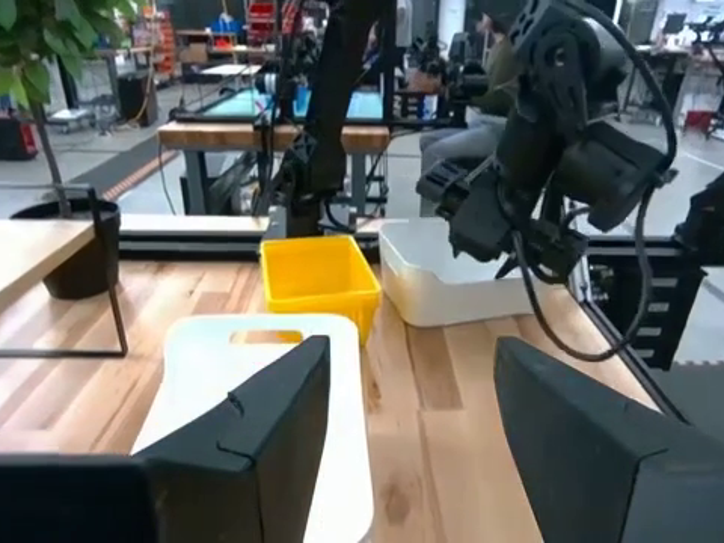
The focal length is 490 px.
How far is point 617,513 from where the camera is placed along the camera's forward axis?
0.060 metres

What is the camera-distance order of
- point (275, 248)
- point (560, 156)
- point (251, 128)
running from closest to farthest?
point (560, 156) → point (275, 248) → point (251, 128)

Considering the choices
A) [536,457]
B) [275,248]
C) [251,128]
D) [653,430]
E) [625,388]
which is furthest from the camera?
[251,128]

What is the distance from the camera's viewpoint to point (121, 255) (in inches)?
28.91

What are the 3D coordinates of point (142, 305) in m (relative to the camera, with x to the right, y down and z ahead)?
(-0.273, 0.042, 0.615)

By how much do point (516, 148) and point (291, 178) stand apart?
356 mm

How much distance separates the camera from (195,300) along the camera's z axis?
2.066ft

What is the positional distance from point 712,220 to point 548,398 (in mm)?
827

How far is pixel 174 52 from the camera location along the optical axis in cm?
440.7

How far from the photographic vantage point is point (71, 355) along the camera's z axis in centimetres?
51.6

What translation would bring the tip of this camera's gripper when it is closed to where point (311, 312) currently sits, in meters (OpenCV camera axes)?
(-0.063, 0.021, 0.377)

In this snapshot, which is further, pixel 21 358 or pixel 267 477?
pixel 21 358

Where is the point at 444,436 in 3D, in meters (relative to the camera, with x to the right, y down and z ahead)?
(0.071, 0.143, 0.419)

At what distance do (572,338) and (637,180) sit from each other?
0.241 meters

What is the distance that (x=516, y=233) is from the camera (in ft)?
1.384

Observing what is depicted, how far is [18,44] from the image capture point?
459 mm

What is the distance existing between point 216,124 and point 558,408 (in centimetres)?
191.6

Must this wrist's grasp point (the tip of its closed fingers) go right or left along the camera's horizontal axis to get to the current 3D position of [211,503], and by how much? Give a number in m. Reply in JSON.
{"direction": "left", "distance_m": 0.028}

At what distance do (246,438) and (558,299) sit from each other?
0.647 meters

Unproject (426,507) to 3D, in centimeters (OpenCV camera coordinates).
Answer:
(4.7, 17.3, 35.5)

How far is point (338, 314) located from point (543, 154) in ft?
0.801

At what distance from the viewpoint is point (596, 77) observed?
357 millimetres

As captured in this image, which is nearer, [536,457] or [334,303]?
[536,457]

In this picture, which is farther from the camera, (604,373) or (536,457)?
(604,373)

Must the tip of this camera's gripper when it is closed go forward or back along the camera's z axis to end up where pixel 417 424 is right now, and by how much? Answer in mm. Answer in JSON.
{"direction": "forward", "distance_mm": 323}

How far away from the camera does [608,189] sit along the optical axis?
38.1 centimetres

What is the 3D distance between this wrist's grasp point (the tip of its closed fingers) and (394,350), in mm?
431
